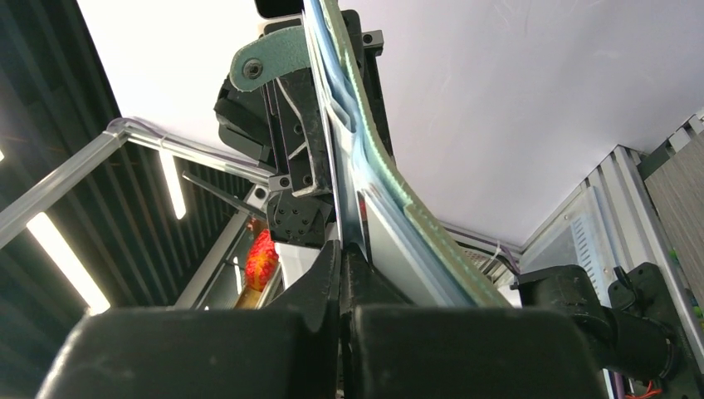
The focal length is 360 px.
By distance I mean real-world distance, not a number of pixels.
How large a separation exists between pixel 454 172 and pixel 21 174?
7.116 feet

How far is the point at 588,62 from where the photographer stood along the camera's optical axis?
477 millimetres

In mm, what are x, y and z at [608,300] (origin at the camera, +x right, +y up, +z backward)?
(339, -125, -462)

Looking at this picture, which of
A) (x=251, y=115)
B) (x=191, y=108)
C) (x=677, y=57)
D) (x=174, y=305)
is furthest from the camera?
(x=174, y=305)

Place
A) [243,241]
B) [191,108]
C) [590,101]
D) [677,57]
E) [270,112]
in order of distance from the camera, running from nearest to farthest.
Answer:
[270,112] → [677,57] → [590,101] → [191,108] → [243,241]

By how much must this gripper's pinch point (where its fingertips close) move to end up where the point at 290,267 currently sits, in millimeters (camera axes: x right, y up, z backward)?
(-56, -48, -226)

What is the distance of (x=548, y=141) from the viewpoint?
57.6 cm

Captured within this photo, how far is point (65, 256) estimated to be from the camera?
216.9 centimetres

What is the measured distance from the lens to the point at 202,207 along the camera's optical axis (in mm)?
3873

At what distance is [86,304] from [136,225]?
666 millimetres

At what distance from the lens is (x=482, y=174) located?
2.150 feet

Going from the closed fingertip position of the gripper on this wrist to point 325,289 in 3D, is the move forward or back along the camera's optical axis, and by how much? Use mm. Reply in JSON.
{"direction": "back", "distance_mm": 58}

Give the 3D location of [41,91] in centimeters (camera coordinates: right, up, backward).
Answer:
(-152.2, 55.6, -176.3)

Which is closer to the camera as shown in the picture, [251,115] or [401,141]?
[251,115]

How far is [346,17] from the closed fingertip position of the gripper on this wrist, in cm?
13.4

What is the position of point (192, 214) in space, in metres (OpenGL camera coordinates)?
(-1.608, -0.104, -3.705)

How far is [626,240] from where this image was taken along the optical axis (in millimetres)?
468

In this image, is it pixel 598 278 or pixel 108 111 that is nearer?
pixel 598 278

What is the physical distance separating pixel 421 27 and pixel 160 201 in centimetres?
313.9

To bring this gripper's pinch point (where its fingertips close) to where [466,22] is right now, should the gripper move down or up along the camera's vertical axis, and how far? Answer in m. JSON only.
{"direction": "up", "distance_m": 0.263}

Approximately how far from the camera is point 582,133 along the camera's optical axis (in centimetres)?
55.0

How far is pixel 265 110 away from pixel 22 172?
2189mm

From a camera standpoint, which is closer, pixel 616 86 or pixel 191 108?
pixel 616 86

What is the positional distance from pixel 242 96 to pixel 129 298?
3.466m

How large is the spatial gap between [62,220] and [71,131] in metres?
0.596

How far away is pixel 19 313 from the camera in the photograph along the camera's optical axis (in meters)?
2.159

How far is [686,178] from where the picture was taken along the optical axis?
1.341 feet
